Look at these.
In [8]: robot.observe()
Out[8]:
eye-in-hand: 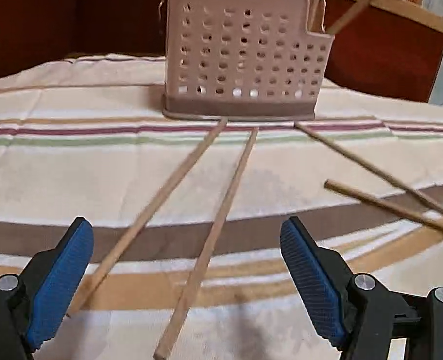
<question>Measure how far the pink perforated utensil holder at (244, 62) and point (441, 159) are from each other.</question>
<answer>Around 0.291 metres.</answer>
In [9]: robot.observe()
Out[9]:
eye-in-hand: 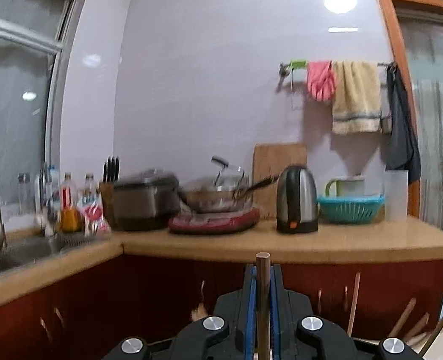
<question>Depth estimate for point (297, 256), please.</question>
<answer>Around 0.648 metres.</answer>
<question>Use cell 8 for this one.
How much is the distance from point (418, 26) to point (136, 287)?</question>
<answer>Around 0.768 metres.</answer>
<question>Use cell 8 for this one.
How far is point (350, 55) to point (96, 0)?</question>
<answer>Around 0.754 metres.</answer>
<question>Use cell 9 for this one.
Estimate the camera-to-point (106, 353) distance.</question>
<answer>Around 0.679 metres.</answer>
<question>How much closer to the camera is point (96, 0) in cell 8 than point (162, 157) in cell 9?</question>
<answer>0.731 metres.</answer>
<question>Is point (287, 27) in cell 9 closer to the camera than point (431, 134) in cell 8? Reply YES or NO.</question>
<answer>NO.</answer>
